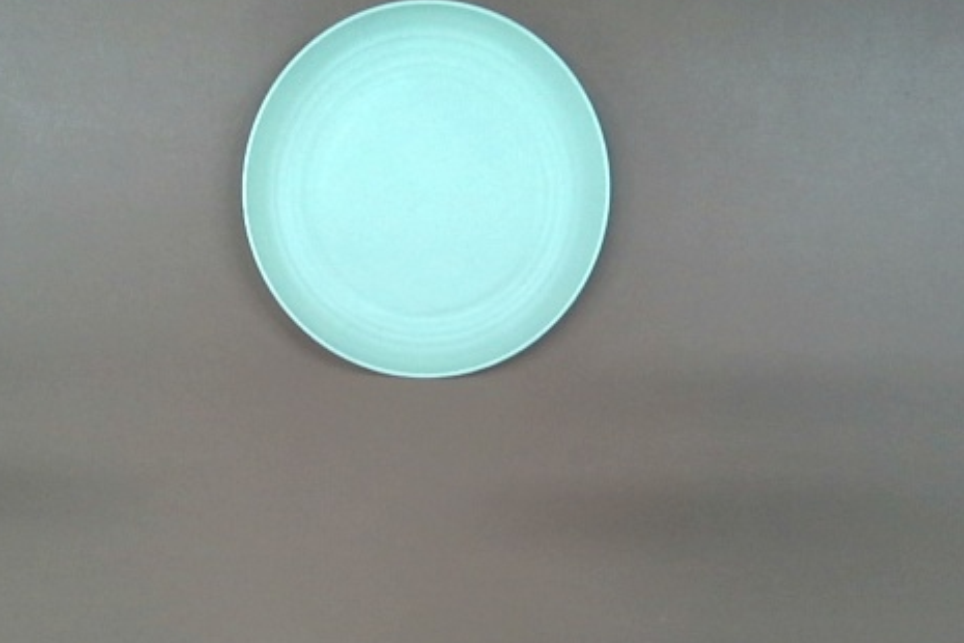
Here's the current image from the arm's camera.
From the image, the width of the pale green round plate is estimated at 8.8 inches.
